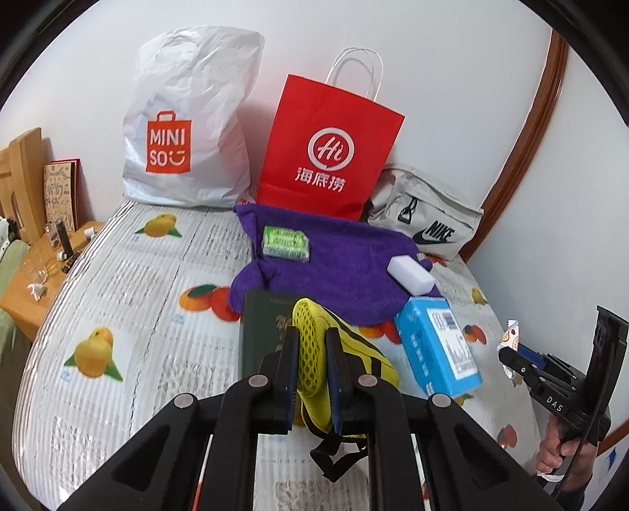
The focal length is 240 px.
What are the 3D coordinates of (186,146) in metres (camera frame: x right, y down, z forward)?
(-0.185, -0.189, 0.291)

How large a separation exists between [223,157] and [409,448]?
15.83 inches

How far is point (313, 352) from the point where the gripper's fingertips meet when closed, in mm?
26

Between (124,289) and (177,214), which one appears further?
(177,214)

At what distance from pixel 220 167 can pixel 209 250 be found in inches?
5.35

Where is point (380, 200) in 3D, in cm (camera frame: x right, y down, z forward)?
(15.7, -16.3, 51.3)

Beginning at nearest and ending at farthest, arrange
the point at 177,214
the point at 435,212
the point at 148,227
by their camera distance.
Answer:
the point at 148,227 < the point at 177,214 < the point at 435,212

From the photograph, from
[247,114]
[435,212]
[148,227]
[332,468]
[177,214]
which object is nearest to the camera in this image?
[332,468]

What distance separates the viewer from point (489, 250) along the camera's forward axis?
26.27 inches

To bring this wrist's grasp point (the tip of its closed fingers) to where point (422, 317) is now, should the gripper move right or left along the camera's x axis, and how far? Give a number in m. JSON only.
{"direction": "right", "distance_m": 0.156}

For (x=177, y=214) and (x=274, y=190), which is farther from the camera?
(x=274, y=190)

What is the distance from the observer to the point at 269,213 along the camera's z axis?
41.1 centimetres

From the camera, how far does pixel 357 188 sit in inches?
18.14

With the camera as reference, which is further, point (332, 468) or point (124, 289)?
point (124, 289)

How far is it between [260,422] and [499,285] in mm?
844

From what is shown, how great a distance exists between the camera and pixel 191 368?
0.22 meters

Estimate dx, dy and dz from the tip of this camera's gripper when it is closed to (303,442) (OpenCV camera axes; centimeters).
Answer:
(-0.7, 13.8, 7.2)

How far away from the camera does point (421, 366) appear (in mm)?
291

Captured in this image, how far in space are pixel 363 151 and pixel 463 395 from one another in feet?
1.52

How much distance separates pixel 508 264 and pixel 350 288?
0.61 m

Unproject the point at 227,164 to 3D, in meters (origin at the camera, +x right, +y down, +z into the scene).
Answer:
(-0.137, -0.179, 0.352)

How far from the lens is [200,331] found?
0.25m

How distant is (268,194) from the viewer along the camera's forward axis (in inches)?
18.29

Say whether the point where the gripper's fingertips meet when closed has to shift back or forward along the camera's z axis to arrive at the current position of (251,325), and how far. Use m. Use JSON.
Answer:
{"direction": "forward", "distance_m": 0.087}

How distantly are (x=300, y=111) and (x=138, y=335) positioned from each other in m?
0.41

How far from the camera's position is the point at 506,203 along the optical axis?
23.22 inches

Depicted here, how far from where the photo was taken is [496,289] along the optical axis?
62.4cm
